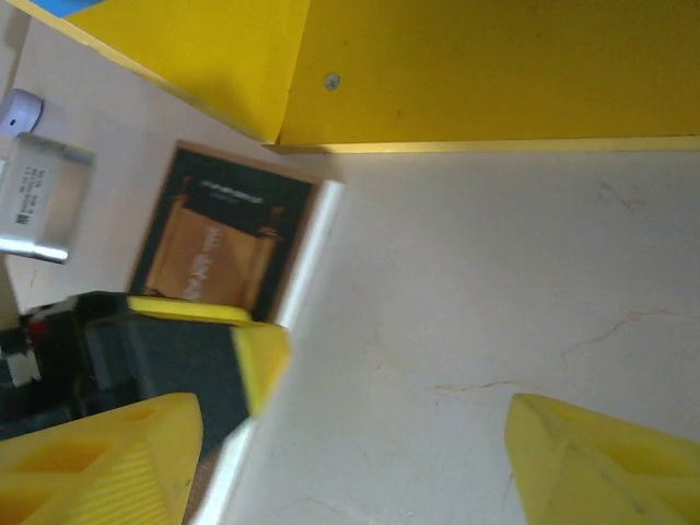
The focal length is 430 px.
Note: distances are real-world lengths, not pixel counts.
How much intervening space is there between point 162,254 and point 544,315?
0.23 m

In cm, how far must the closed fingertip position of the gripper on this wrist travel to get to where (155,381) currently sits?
7.8

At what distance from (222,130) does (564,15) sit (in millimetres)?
217

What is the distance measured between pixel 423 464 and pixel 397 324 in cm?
6.2

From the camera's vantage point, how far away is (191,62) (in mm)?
200

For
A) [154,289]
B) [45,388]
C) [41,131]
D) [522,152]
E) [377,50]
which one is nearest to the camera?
[45,388]

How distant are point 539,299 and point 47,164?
19.3 cm

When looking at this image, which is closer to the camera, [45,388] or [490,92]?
[45,388]

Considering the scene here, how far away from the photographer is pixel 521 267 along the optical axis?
0.588 ft

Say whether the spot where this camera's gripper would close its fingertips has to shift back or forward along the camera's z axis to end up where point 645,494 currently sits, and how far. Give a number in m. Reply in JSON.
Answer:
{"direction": "back", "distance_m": 0.038}

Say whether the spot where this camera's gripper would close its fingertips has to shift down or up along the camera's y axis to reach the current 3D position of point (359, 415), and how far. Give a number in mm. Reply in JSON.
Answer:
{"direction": "down", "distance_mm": 40}

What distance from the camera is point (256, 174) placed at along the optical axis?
25.2 centimetres

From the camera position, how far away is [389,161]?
222 mm

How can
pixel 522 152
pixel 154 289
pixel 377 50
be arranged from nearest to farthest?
pixel 522 152, pixel 377 50, pixel 154 289

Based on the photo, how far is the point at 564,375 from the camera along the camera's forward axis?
16.4cm

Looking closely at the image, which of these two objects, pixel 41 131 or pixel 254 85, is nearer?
pixel 254 85

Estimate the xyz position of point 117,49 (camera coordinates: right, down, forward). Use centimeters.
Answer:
(-9.2, -8.5, 17.1)

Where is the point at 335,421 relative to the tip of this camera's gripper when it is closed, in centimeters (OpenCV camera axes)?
(-0.8, 4.6, 12.0)

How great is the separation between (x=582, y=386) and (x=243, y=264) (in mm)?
177

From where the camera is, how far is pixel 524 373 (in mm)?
172

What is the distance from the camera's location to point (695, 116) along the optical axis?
0.15 metres

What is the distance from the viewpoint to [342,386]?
215 mm

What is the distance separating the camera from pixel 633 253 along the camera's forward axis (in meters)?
0.16

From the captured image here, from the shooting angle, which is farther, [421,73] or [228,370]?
[421,73]

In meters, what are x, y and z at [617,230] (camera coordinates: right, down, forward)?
(0.103, -0.012, 0.162)

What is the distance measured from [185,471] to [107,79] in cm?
43.7

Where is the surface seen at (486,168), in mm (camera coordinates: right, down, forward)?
(63, -42, 194)
